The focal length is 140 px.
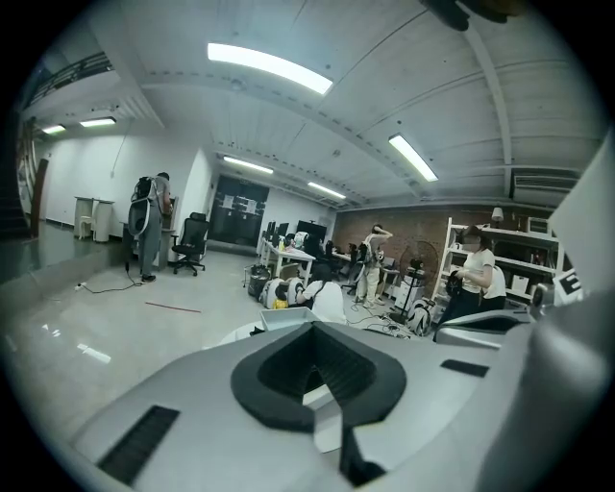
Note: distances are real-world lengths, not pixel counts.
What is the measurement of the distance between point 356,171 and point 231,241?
4350mm

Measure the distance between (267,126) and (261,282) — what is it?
2663mm

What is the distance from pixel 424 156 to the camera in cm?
179.0

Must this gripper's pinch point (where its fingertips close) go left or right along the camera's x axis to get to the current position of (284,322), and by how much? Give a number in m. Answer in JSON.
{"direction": "left", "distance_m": 0.084}

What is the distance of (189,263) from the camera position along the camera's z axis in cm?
226.8

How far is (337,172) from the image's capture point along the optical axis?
3371mm

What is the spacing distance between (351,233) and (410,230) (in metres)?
2.048

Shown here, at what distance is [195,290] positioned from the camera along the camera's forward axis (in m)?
1.720

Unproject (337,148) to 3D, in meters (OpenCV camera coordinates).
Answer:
(0.534, -1.912, 2.408)

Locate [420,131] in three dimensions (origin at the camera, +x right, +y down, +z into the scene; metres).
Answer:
(1.518, -1.616, 1.359)

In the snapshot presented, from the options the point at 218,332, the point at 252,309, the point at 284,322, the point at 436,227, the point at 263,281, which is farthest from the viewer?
the point at 436,227

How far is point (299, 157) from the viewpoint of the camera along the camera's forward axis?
3.018 m

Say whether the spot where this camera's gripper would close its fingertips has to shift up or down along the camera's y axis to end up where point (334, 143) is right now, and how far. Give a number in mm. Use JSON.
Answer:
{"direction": "up", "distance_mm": 1976}

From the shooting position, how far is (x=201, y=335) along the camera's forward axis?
1036 mm

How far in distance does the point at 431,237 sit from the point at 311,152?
3182mm

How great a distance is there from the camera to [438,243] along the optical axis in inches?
96.59

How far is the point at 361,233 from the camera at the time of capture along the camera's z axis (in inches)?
174.85

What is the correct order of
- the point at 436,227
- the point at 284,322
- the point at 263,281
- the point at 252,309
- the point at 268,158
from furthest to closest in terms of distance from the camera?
the point at 268,158
the point at 436,227
the point at 263,281
the point at 252,309
the point at 284,322

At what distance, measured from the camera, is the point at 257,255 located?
4.922 meters

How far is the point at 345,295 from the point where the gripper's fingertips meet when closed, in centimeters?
321.8

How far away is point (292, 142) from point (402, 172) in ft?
7.523

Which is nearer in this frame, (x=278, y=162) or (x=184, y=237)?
(x=184, y=237)

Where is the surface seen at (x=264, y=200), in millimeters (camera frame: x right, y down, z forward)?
(-1572, -1692, 4796)

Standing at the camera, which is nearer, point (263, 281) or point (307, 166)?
point (263, 281)

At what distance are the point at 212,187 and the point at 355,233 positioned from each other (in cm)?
486.4

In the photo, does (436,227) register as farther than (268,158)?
No

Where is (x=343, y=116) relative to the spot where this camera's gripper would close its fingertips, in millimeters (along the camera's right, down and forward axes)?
(471, -1926, 1490)
